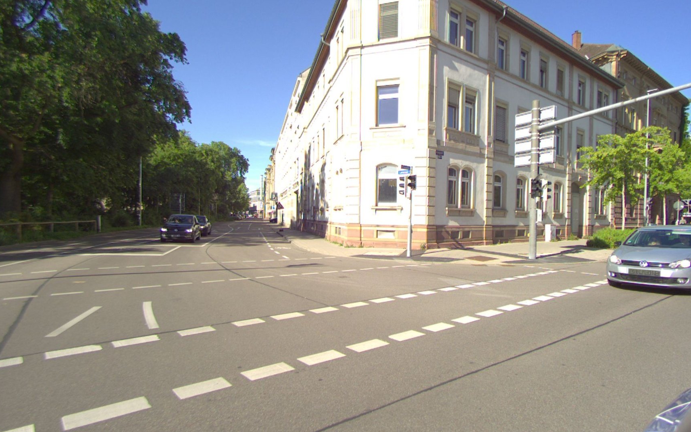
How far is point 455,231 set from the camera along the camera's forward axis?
19.5 metres

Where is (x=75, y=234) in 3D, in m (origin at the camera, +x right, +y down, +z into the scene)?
(-15.24, 0.98, 22.64)

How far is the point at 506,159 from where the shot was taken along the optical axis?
73.2 feet

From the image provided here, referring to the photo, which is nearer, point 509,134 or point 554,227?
point 509,134

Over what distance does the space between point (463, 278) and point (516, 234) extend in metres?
14.7

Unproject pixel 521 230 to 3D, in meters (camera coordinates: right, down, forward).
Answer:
(10.38, 0.86, 23.57)

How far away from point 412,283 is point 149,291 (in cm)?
554

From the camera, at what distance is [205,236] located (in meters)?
25.9

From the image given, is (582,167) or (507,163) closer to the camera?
(507,163)

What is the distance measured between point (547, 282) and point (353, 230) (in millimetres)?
10603

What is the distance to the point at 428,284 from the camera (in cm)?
921

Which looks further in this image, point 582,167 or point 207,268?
point 582,167

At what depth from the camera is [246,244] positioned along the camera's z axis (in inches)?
813

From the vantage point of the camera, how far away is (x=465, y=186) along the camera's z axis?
20.6m

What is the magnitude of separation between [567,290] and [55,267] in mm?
12825

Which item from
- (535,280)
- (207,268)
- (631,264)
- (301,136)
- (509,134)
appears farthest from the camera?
(301,136)

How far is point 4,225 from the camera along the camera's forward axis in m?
18.0

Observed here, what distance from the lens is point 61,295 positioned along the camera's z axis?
7.16 meters

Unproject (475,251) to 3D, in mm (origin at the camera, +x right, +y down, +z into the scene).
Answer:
(5545, 1470, 17095)

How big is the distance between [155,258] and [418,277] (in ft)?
28.5

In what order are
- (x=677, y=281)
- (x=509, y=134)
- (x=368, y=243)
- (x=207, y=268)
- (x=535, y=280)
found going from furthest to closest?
(x=509, y=134) → (x=368, y=243) → (x=207, y=268) → (x=535, y=280) → (x=677, y=281)

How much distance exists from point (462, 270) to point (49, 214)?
2616 cm

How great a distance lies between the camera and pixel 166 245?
60.0 ft
